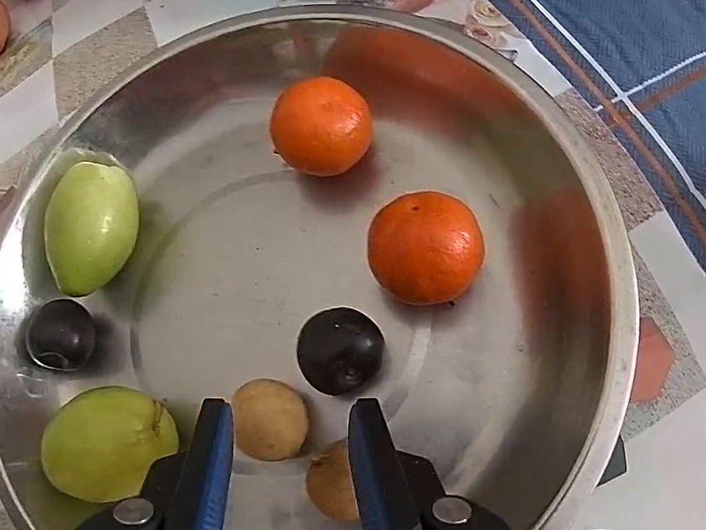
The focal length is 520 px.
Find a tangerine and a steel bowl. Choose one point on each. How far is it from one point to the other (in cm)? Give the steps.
Tangerine: pixel (425, 244), depth ≈ 14.1 cm
Steel bowl: pixel (505, 385), depth ≈ 14.8 cm
Offset in the image plane ≈ 5.2 cm
Depth offset = 14.8 - 14.1 = 0.7 cm
Total distance = sqrt(offset in the image plane^2 + depth offset^2) = sqrt(5.2^2 + 0.7^2) = 5.2 cm
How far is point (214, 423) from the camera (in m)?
0.105
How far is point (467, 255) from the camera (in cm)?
14.0
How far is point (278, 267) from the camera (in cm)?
18.7
